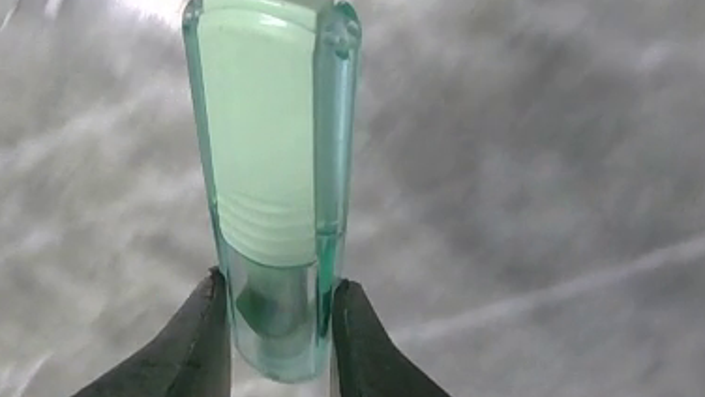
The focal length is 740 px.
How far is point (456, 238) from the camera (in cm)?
22.3
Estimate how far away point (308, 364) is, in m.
0.152
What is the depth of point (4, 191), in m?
0.240
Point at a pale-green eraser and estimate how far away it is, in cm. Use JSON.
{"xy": [267, 133], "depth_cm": 11.5}
